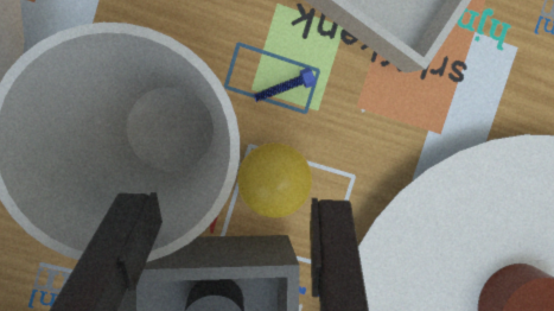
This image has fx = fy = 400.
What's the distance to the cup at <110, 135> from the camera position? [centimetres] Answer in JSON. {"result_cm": 19.8}
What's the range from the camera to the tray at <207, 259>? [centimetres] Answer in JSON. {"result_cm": 19.9}
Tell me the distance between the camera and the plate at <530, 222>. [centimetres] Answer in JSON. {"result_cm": 24.9}
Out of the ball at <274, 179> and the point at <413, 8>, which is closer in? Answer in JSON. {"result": "ball at <274, 179>"}
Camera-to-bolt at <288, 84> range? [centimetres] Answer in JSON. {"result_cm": 22.0}
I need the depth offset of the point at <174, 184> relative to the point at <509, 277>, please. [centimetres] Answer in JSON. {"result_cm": -4.3}
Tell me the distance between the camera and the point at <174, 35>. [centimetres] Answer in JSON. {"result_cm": 21.8}
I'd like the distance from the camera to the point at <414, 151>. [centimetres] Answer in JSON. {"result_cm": 24.0}
